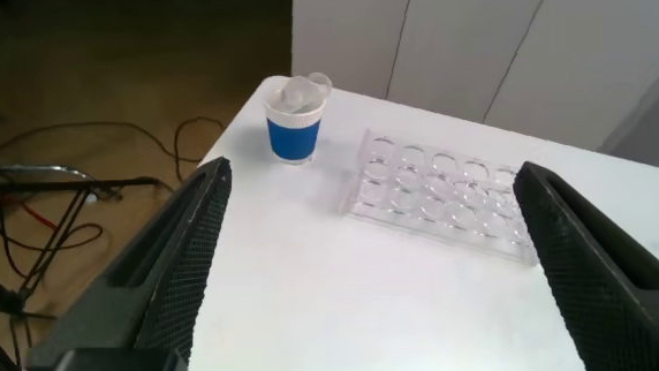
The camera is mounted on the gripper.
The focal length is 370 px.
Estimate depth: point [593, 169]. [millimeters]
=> 541 mm.
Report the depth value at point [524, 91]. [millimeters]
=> 1266 mm.
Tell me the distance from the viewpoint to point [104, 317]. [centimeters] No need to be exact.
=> 7 cm.
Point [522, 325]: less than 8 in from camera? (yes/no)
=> No.
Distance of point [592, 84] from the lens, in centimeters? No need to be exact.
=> 106 cm.
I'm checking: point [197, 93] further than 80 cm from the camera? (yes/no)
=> Yes.
